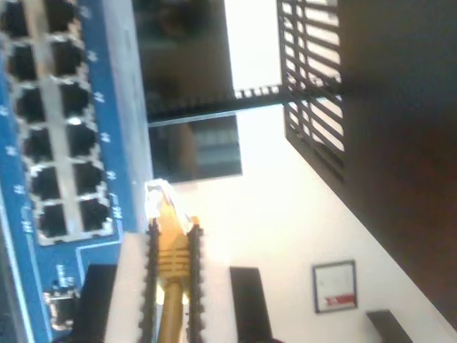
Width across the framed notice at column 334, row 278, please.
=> Somewhere near 0.28 metres.
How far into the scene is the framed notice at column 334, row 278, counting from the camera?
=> 3.65 metres from the camera.
